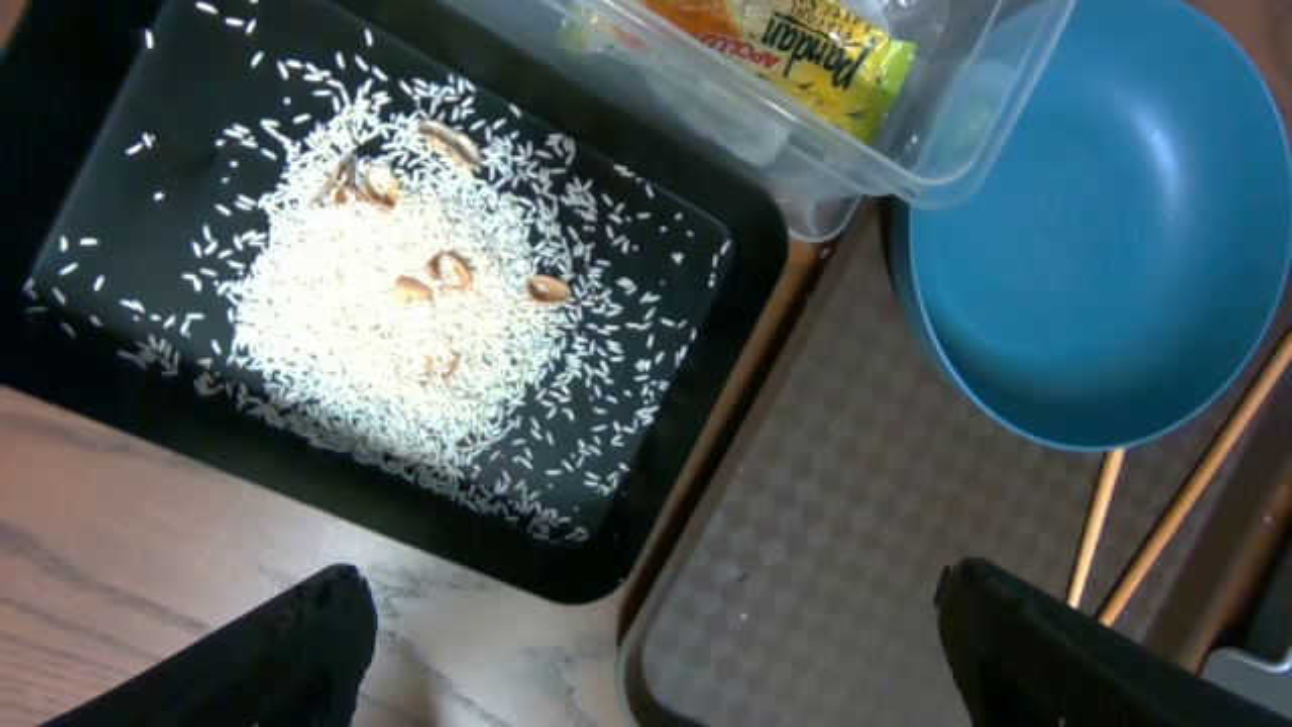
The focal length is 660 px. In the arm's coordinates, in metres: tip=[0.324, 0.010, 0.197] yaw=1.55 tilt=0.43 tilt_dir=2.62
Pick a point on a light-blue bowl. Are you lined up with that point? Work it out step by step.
Light-blue bowl: at (1093, 281)
Going straight down, the gripper lands at: (548, 403)
Gap right in the image ~ 0.282 m
Gap up in the image ~ 0.060 m
Image right, in the arm's axes = (cos(yaw), sin(yaw)) = (cos(1.55), sin(1.55)) = (0.021, 1.000)
Image up, in the arm's axes = (-sin(yaw), cos(yaw)) = (-1.000, 0.021)
Move = gap right * image right + gap up * image up = 0.282 * (0.021, 1.000) + 0.060 * (-1.000, 0.021) = (-0.054, 0.283) m
Target = tip + move = (0.324, 0.010) + (-0.054, 0.283) = (0.270, 0.293) m
Length of the move = sqrt((-0.054)**2 + 0.283**2) = 0.288 m
Lined up (within 0.02 m)? 0.288 >= 0.02, so no
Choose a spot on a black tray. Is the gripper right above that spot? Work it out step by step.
Black tray: at (77, 43)
Going straight down, the gripper lands at: (548, 403)
Gap right in the image ~ -0.167 m
Gap up in the image ~ 0.136 m
Image right, in the arm's axes = (cos(yaw), sin(yaw)) = (cos(1.55), sin(1.55)) = (0.021, 1.000)
Image up, in the arm's axes = (-sin(yaw), cos(yaw)) = (-1.000, 0.021)
Move = gap right * image right + gap up * image up = -0.167 * (0.021, 1.000) + 0.136 * (-1.000, 0.021) = (-0.140, -0.164) m
Target = tip + move = (0.324, 0.010) + (-0.140, -0.164) = (0.184, -0.154) m
Length of the move = sqrt((-0.140)**2 + (-0.164)**2) = 0.216 m
Lined up (within 0.02 m)? 0.216 >= 0.02, so no
